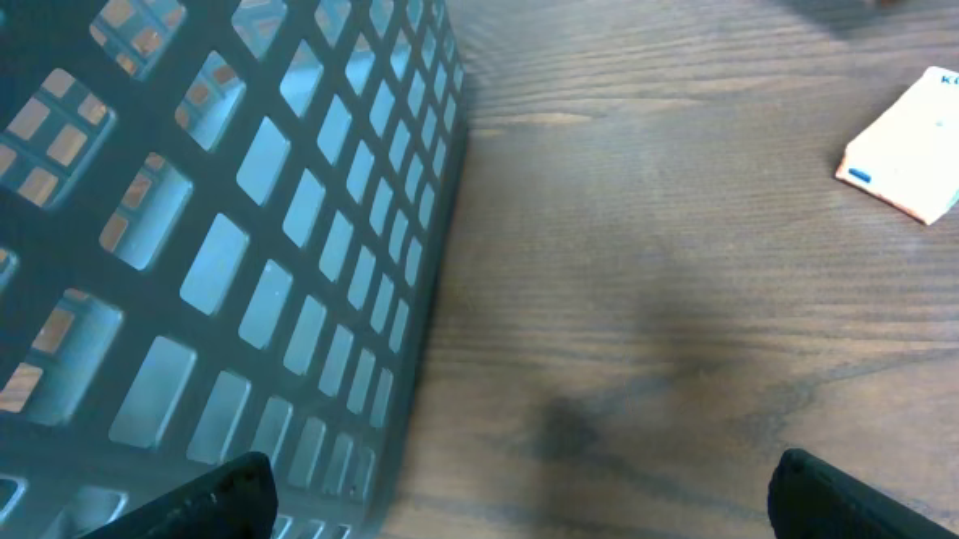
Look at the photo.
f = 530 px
In the pointing direction, the distance still to close between the jaws and the basket near (232, 140) is 7cm.
Measured against the claw, the basket near (232, 140) lies left.
